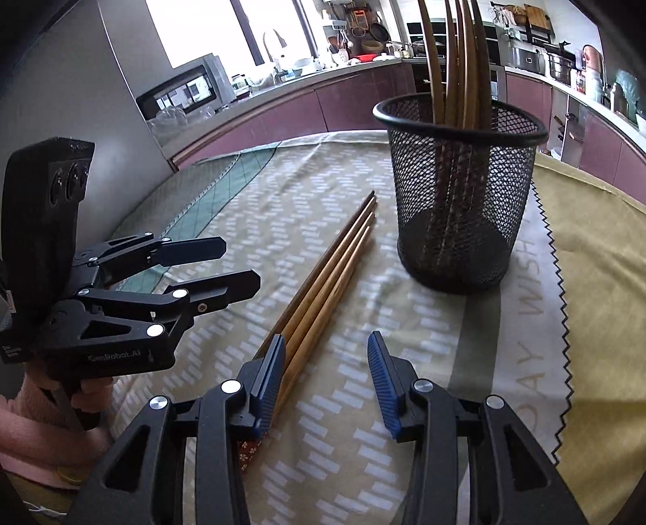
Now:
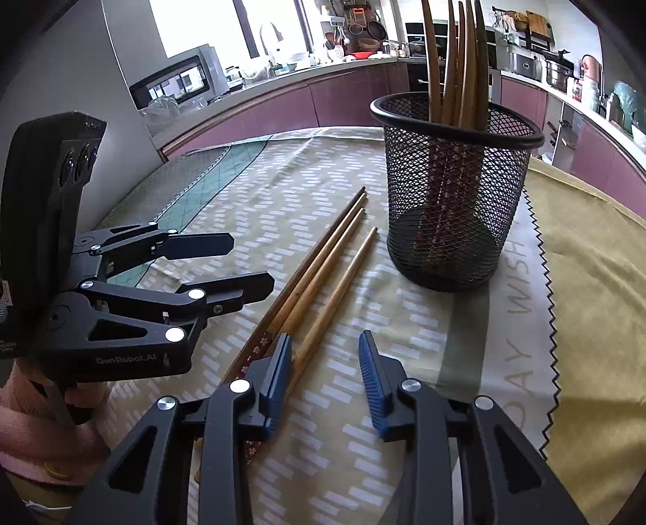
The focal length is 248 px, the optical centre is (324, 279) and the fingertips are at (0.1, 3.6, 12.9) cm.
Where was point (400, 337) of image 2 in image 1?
[411, 341]
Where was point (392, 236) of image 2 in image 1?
[401, 240]
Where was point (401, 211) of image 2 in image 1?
[410, 215]
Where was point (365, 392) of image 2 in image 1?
[376, 396]
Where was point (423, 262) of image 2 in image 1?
[433, 265]
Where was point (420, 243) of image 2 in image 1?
[430, 246]
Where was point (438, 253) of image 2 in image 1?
[447, 256]
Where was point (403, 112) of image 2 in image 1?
[407, 114]
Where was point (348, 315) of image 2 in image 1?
[359, 320]
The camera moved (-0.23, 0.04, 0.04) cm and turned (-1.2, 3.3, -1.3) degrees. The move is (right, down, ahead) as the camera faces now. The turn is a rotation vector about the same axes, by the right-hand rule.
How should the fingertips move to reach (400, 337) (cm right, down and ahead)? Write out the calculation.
Match in image 1: (411, 341)
Lens distortion: small
Corrected for the turn = (411, 341) rotated by (1.2, -3.3, 1.3) degrees = (394, 336)
Disparity in x = 394 − 400 = -6 px, too small to triangulate
Depth by eye ≈ 12.4 cm
Right of the camera ≈ 4.0 cm
Down from the camera ≈ 3.0 cm
Offset = (right, down, depth) − fingertips = (4.0, 3.0, 12.4) − (0.1, 3.6, 12.9) = (3.9, -0.6, -0.5) cm
Would closing now pinch that exact spot? maybe
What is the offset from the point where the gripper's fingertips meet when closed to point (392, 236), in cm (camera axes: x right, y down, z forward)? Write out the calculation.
Match in image 1: (401, 240)
Lens distortion: small
Corrected for the turn = (401, 240) rotated by (1.2, -3.3, 1.3) degrees = (387, 237)
Disparity in x = 387 − 392 = -5 px, too small to triangulate
Depth by eye ≈ 14.9 cm
Right of the camera = (x − centre x) × depth / focal length = (392 − 324) × 14.9 / 248 = 4.1 cm
Down from the camera = (y − centre y) × depth / focal length = (236 − 279) × 14.9 / 248 = -2.6 cm
Offset = (right, down, depth) − fingertips = (4.1, -2.6, 14.9) − (0.1, 3.6, 12.9) = (4.0, -6.2, 2.0) cm
Would closing now pinch that exact spot? no
